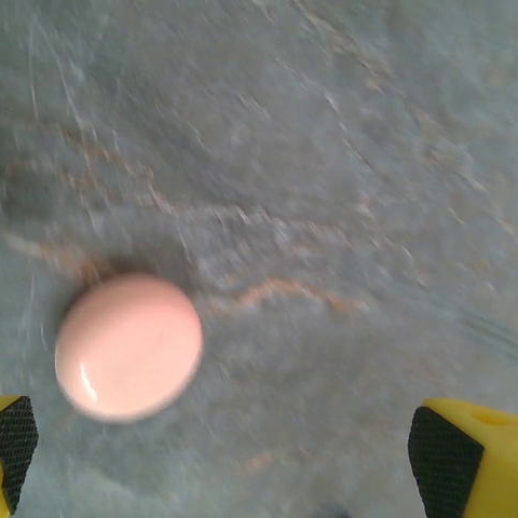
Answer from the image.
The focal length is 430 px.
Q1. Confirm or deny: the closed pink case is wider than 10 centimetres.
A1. no

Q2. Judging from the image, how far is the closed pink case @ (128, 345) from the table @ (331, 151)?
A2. Just about 10.9 centimetres.

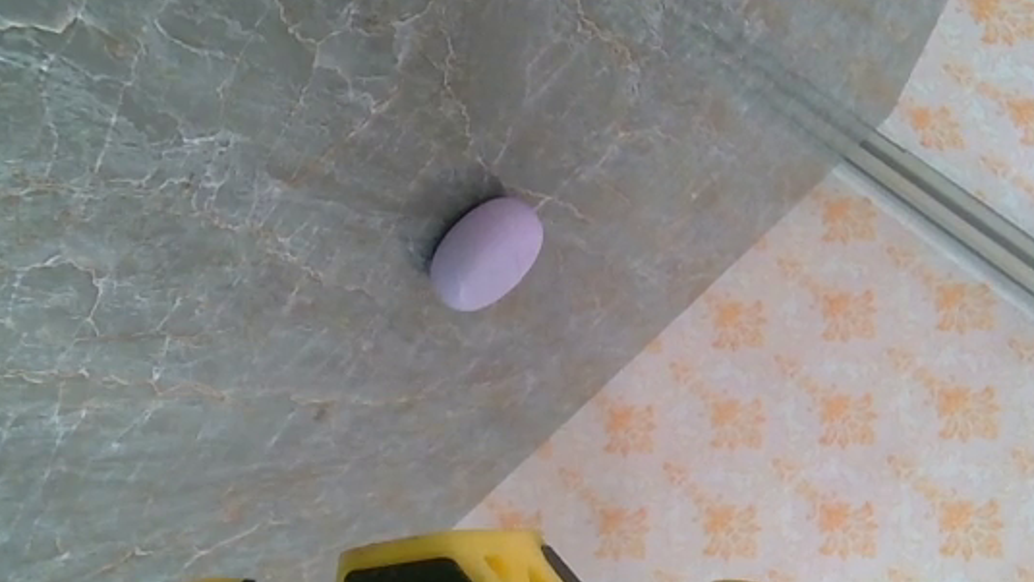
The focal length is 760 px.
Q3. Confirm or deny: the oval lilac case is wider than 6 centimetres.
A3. no

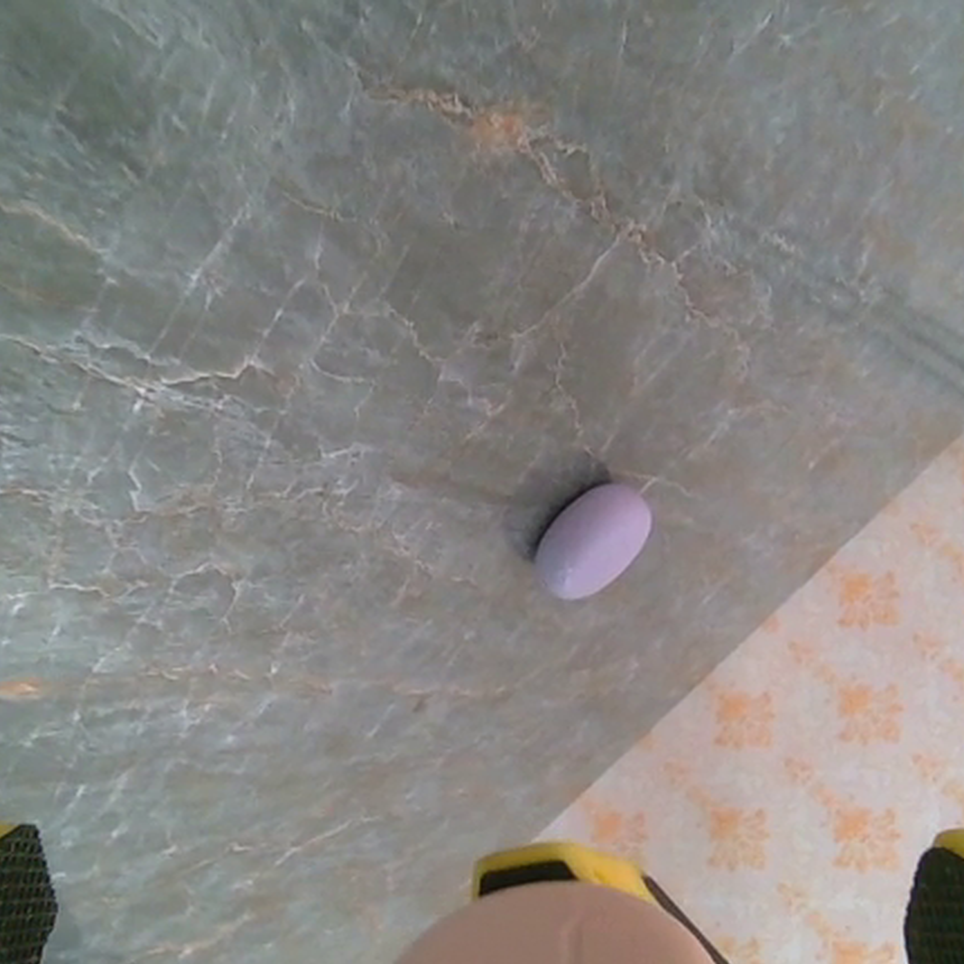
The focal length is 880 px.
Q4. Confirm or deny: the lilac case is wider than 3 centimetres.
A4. yes

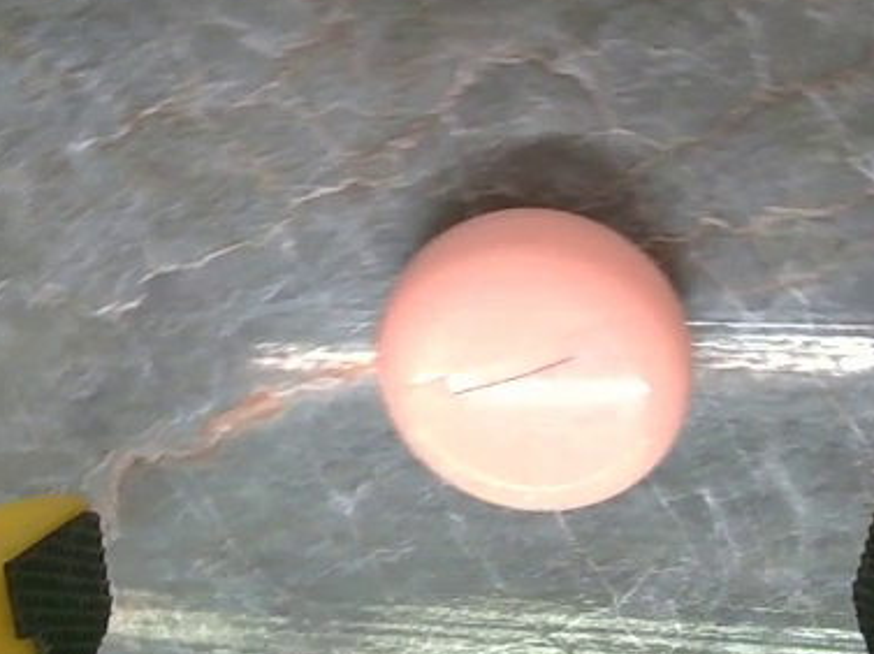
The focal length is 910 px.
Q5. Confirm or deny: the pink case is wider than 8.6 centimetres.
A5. no

